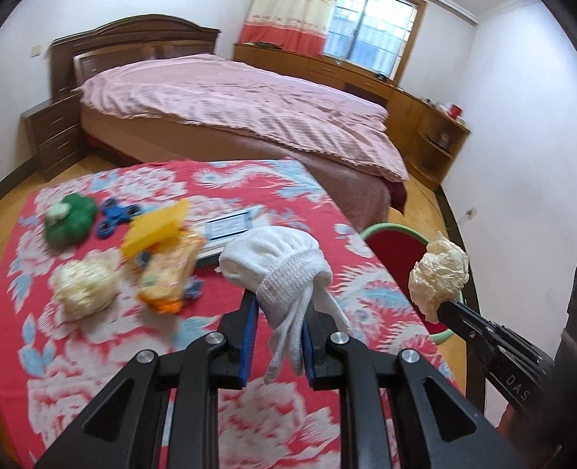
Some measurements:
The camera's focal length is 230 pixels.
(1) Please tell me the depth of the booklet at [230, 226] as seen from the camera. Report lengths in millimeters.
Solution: About 247 millimeters
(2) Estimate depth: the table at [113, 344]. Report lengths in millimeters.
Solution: About 151 millimeters
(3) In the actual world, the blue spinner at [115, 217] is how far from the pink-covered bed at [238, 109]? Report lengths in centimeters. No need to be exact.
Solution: About 74 centimeters
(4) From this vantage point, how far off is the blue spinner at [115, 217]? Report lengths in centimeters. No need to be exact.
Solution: About 24 centimeters
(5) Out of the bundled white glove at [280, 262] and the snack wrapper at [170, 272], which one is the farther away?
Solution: The snack wrapper
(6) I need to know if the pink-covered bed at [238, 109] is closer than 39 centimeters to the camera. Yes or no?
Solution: No
